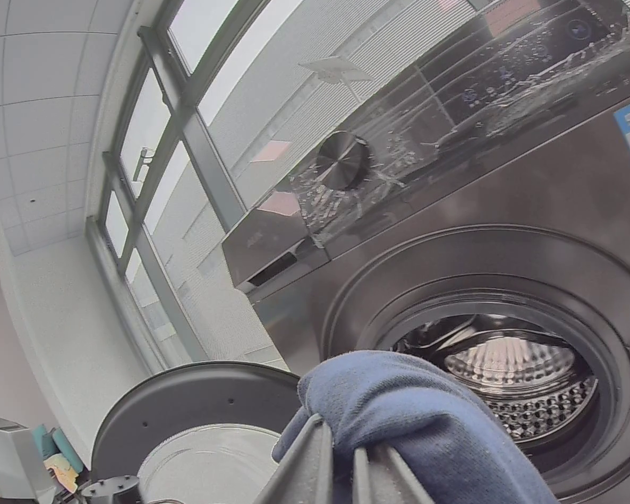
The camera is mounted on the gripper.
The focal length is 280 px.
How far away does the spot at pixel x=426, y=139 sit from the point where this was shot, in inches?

~8.5 inches.

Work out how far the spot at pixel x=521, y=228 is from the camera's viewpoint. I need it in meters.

~0.194 meters.

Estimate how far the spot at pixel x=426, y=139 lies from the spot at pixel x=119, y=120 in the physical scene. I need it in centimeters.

~316.0 centimeters.

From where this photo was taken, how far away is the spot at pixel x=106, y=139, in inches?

~95.3 inches.

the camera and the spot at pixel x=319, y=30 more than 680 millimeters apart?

Yes.

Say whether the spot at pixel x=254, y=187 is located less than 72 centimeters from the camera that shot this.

No.

